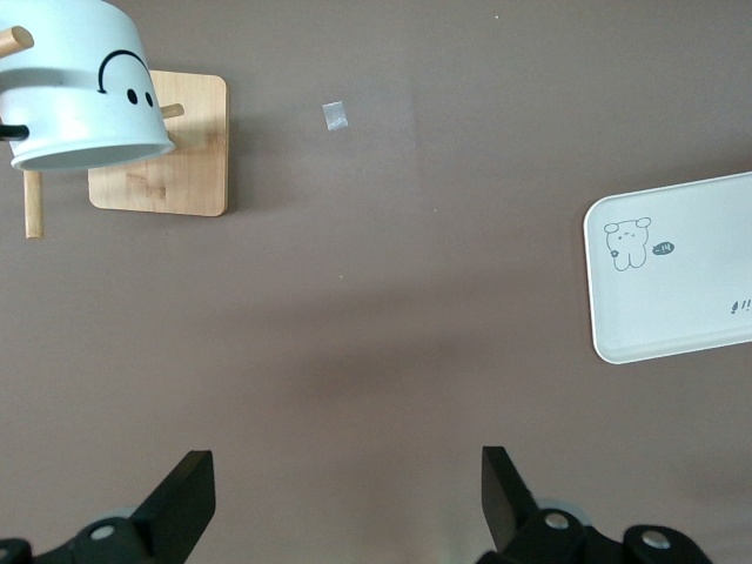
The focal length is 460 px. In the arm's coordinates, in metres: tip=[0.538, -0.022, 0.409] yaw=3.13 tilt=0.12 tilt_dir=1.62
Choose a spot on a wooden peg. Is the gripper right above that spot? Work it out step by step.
Wooden peg: pixel (19, 44)
Going straight down, the gripper lands at: (368, 267)
Error right in the picture: about -0.155 m
Error up in the picture: about 0.165 m
Picture right, in the arm's axes = (cos(yaw), sin(yaw)) = (cos(3.13), sin(3.13)) = (-1.000, 0.012)
Picture up, in the arm's axes = (-sin(yaw), cos(yaw)) = (-0.012, -1.000)
Move = error right * picture right + error up * picture up = -0.155 * (-1.000, 0.012) + 0.165 * (-0.012, -1.000) = (0.153, -0.167) m
Goal = tip + move = (0.538, -0.022) + (0.153, -0.167) = (0.691, -0.189) m
Distance to move = sqrt(0.153^2 + (-0.167)^2) = 0.226 m
Lined up (within 0.02 m)? 0.226 >= 0.02, so no
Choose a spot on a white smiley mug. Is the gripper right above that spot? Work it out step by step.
White smiley mug: pixel (76, 91)
Going straight down, the gripper lands at: (368, 267)
Error right in the picture: about -0.161 m
Error up in the picture: about 0.154 m
Picture right, in the arm's axes = (cos(yaw), sin(yaw)) = (cos(3.13), sin(3.13)) = (-1.000, 0.012)
Picture up, in the arm's axes = (-sin(yaw), cos(yaw)) = (-0.012, -1.000)
Move = error right * picture right + error up * picture up = -0.161 * (-1.000, 0.012) + 0.154 * (-0.012, -1.000) = (0.159, -0.156) m
Goal = tip + move = (0.538, -0.022) + (0.159, -0.156) = (0.697, -0.178) m
Distance to move = sqrt(0.159^2 + (-0.156)^2) = 0.223 m
Lined up (within 0.02 m)? 0.223 >= 0.02, so no
